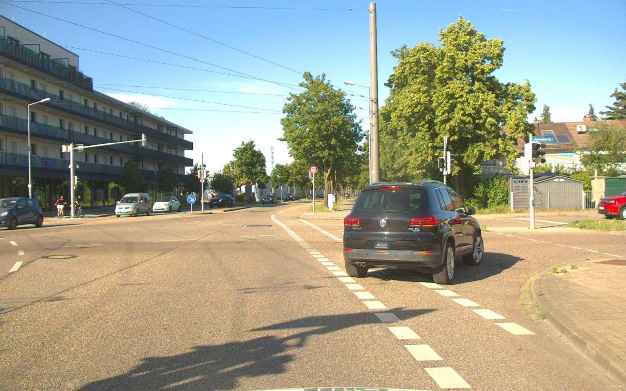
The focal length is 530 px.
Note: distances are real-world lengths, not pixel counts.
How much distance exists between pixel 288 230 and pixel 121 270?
10435 mm

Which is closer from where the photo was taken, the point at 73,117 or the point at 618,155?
the point at 618,155

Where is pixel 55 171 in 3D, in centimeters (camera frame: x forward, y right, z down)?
(4993, -2489, -187)

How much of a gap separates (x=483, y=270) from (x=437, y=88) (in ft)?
77.3

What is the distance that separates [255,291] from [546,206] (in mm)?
26166

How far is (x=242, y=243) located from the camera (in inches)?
602

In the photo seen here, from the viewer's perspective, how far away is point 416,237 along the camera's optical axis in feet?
26.6

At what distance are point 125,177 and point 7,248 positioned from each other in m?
43.5

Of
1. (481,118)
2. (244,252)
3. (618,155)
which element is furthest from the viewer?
(618,155)

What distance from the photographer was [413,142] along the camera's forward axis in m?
30.9

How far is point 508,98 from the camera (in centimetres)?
3164

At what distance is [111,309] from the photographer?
680cm

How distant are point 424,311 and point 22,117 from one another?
50.3 m

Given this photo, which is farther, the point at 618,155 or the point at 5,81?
the point at 5,81

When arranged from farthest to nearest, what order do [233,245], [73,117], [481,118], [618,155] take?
[73,117] → [618,155] → [481,118] → [233,245]

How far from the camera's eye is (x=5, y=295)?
7.61 m

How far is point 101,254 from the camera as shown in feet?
41.3

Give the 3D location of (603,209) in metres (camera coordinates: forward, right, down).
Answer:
(25.46, 13.80, 0.77)

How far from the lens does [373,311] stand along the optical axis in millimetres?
6767

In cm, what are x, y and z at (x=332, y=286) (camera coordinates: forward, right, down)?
(854, 23, 146)

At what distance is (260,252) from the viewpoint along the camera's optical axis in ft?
43.4

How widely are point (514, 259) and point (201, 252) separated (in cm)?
742

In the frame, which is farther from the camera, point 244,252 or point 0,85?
point 0,85
